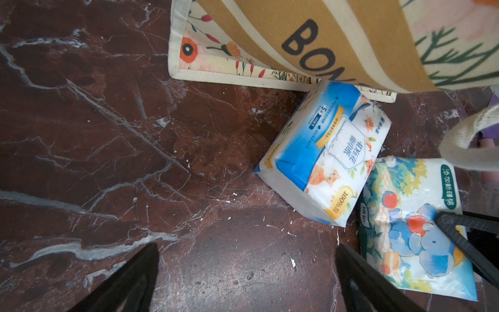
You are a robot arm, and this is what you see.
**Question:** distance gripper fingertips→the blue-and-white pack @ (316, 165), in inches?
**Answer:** Roughly 3.9in

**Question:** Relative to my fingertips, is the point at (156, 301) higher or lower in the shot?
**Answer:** Lower

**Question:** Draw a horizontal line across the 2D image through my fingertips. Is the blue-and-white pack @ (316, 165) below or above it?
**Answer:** Above

